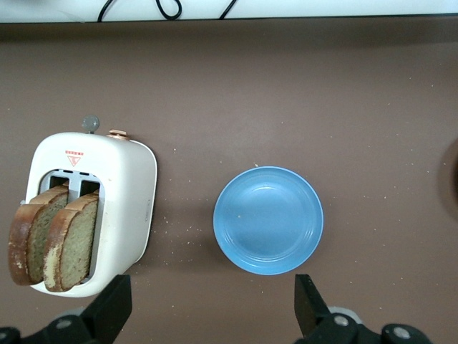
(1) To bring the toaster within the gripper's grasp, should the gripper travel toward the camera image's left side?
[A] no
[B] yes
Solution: [B] yes
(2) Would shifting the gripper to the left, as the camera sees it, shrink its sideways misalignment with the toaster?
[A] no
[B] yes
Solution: [B] yes
